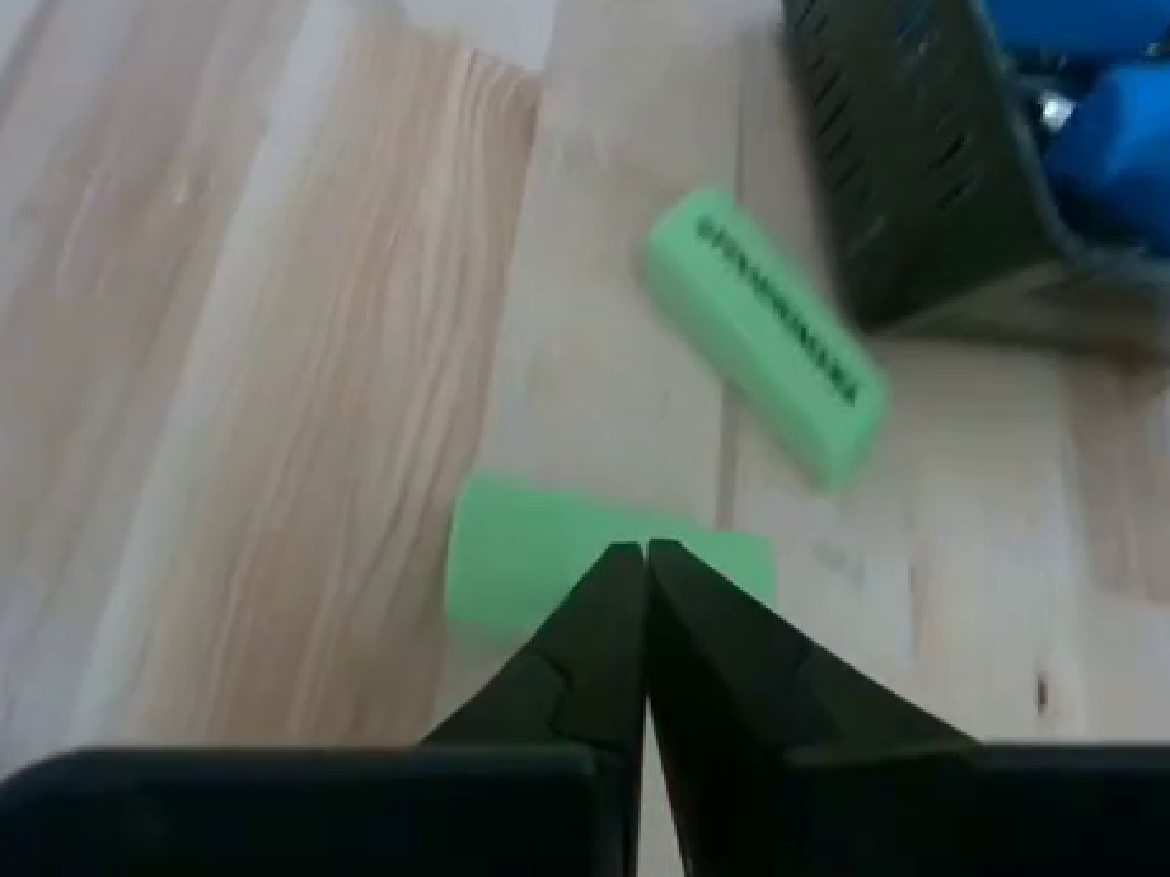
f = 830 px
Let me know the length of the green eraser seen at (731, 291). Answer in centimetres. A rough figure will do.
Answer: 6 cm
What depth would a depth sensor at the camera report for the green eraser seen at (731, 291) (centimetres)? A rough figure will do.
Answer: 15 cm
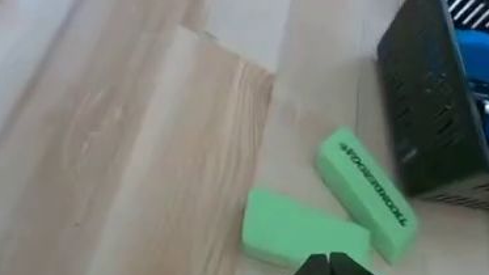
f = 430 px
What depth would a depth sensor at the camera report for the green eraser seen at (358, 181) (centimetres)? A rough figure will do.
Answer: 17 cm
